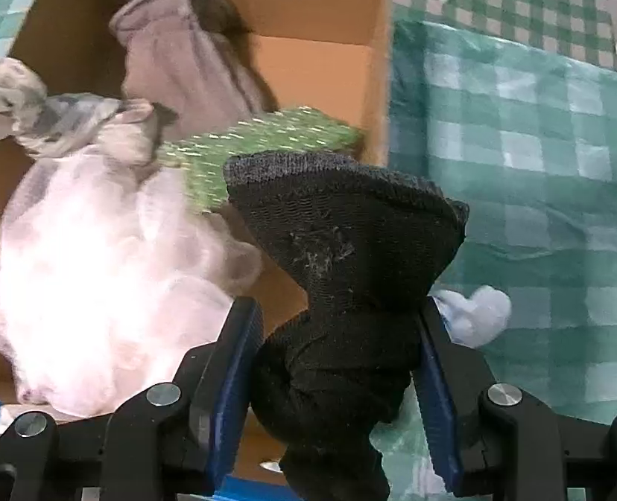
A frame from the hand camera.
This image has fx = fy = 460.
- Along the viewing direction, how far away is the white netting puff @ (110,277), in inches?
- 7.4in
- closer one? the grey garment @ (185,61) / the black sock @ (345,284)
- the black sock
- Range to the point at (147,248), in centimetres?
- 20.2cm
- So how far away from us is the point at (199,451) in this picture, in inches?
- 2.8in
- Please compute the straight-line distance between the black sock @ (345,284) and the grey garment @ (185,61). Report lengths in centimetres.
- 24.2cm
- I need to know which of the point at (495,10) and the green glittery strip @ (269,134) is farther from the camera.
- the point at (495,10)
